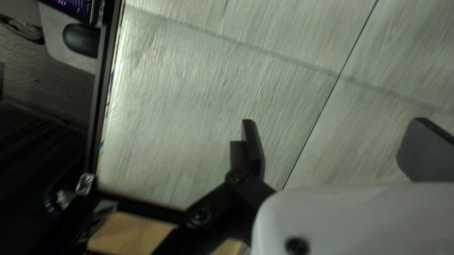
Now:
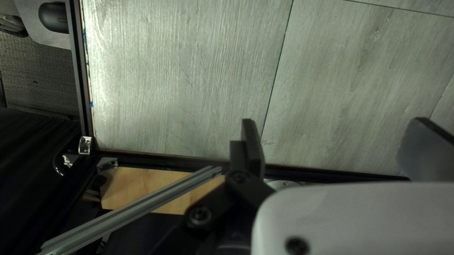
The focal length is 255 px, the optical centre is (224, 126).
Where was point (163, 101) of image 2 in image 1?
[179, 154]
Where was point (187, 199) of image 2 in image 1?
out of view
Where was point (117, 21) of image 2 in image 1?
[150, 70]
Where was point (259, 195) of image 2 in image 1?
on the gripper
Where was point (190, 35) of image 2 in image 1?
[222, 95]
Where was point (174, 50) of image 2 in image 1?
[202, 107]
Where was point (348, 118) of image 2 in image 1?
hidden
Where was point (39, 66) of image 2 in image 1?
[45, 66]
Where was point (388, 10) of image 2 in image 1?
hidden
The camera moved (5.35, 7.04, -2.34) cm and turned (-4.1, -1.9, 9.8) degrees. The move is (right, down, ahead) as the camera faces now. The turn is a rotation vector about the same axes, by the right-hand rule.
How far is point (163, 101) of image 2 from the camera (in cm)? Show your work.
Same point in image 1: (179, 154)
Lens distortion: small
Without the rotation = (179, 154) rotated by (4.1, 1.9, -9.8) degrees = (192, 142)
Parallax in y = 142 − 101 = 41 px
Pixels from centre = 142 − 126 = 16 px
Depth = (focal length × move down − pixels from centre × move ahead) ÷ parallax = (255 × 7.04 − 16 × (-2.34)) ÷ 41 = (1795.2 − (-37.44)) ÷ 41 = 1832.64 ÷ 41 = 44.7 cm
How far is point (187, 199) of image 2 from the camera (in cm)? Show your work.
Same point in image 1: out of view, so can't triangulate
Estimated depth ≈ 55.0 cm
